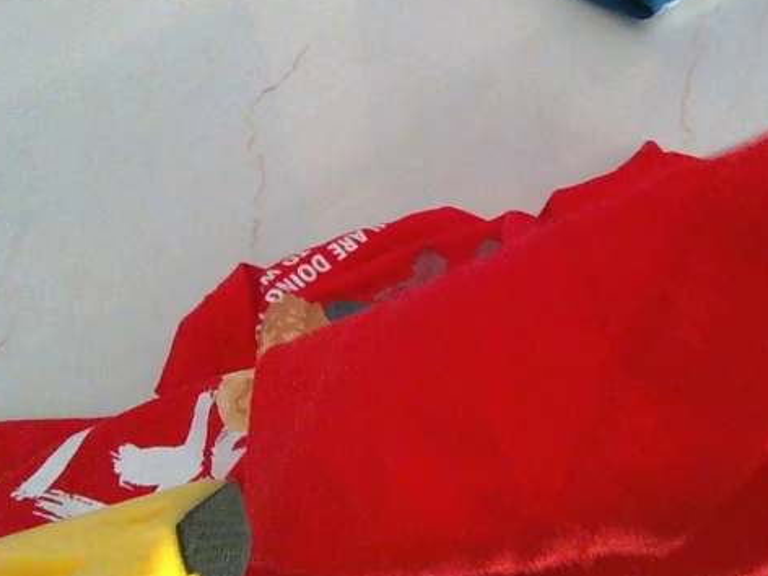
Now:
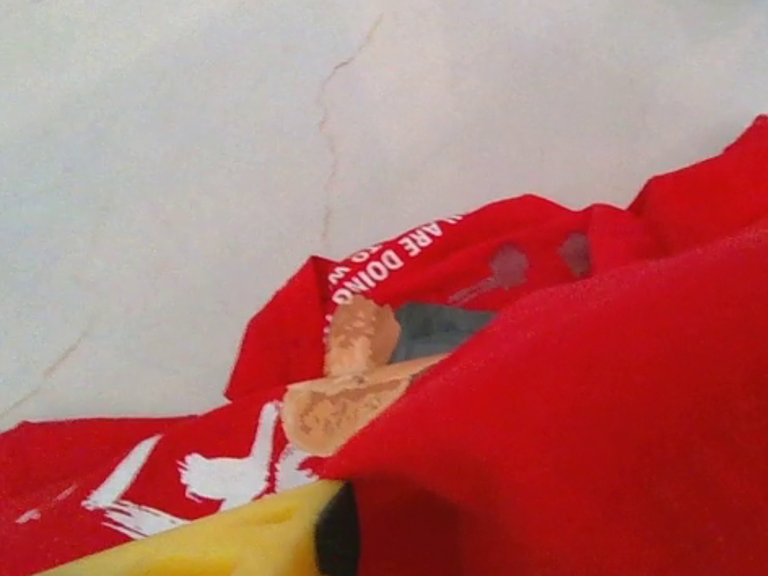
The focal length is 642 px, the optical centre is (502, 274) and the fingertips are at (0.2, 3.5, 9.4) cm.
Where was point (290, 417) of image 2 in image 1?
[225, 402]
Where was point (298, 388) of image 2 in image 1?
[233, 376]
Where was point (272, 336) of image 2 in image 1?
[204, 335]
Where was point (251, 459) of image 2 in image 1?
[186, 446]
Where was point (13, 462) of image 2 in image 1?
out of view
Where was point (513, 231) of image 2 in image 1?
[431, 238]
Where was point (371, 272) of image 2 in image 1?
[301, 274]
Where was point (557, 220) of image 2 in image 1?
[472, 227]
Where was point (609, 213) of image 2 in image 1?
[520, 220]
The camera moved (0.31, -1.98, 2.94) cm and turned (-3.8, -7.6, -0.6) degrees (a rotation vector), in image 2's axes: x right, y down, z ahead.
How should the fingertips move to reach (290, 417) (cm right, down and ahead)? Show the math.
Same point in image 1: (225, 402)
Lens distortion: small
With the camera's turn undone = (225, 402) rotated by (3.8, 7.6, 0.6) degrees = (322, 351)
Shift in y = 351 - 417 = -66 px
Pixels from centre = 351 - 274 = 77 px
Depth = (focal length * move down - pixels from centre * move ahead) / shift = (642 * (-1.98) - 77 * 2.94) / (-66) = (-1271.16 - 226.38) / (-66) = -1497.54 / (-66) = 22.7 cm
Right of the camera = (x - centre x) * depth / focal length = (290 - 502) * 22.7 / 642 = -7.5 cm
Down from the camera = (y - centre y) * depth / focal length = (417 - 274) * 22.7 / 642 = 5.1 cm
Offset = (right, down, depth) - fingertips = (-7.5, 5.1, 22.7) - (0.2, 3.5, 9.4) = (-7.7, 1.6, 13.3) cm
Between the fingers? no
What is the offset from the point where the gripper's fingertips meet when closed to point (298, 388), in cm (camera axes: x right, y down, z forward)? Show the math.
Same point in image 1: (233, 376)
Lens distortion: small
With the camera's turn undone = (233, 376) rotated by (3.8, 7.6, 0.6) degrees = (329, 327)
Shift in y = 327 - 388 = -61 px
Pixels from centre = 327 - 274 = 53 px
Depth = (focal length * move down - pixels from centre * move ahead) / shift = (642 * (-1.98) - 53 * 2.94) / (-61) = (-1271.16 - 155.82) / (-61) = -1426.98 / (-61) = 23.4 cm
Right of the camera = (x - centre x) * depth / focal length = (298 - 502) * 23.4 / 642 = -7.4 cm
Down from the camera = (y - centre y) * depth / focal length = (388 - 274) * 23.4 / 642 = 4.2 cm
Offset = (right, down, depth) - fingertips = (-7.4, 4.2, 23.4) - (0.2, 3.5, 9.4) = (-7.6, 0.7, 14.0) cm
Between the fingers? no
